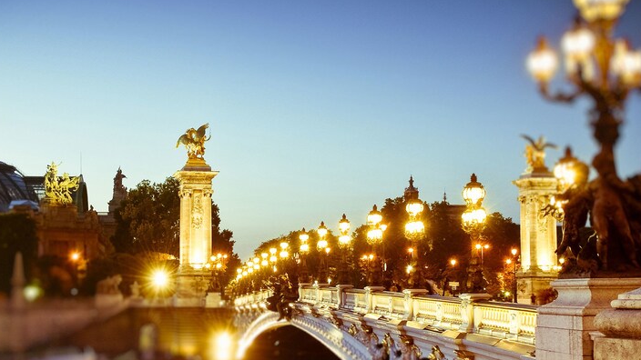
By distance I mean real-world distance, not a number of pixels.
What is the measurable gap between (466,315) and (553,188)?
23563 mm

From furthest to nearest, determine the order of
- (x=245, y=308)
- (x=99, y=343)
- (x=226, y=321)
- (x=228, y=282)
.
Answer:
(x=228, y=282) > (x=245, y=308) > (x=226, y=321) > (x=99, y=343)

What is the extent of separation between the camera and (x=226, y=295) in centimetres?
3983

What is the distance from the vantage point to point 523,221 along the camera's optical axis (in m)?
40.2

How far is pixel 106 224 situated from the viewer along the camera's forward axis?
10.6 m

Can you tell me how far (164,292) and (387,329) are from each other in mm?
6939

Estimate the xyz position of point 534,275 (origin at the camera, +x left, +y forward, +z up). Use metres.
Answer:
(-9.69, 37.14, -4.31)

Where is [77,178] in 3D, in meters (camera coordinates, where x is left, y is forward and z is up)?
(2.76, 9.16, 0.02)

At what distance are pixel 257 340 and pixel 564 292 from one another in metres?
37.2

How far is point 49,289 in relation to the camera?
7752 millimetres

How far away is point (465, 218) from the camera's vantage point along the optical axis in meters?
18.5

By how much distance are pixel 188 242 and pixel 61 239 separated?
36.7m

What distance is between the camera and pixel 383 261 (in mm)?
28038

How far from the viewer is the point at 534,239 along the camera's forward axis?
132ft

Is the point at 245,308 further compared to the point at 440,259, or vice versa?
the point at 440,259

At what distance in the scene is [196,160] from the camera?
4755 centimetres

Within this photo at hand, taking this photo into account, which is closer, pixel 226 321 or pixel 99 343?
pixel 99 343

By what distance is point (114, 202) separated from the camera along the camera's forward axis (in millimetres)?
11456

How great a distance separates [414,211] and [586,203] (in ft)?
37.8

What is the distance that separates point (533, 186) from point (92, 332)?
1302 inches

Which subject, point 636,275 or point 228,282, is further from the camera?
point 228,282

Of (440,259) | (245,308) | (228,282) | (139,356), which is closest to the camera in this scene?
(139,356)

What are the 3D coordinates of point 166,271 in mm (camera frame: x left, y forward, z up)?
(2664, 13901, -1578)
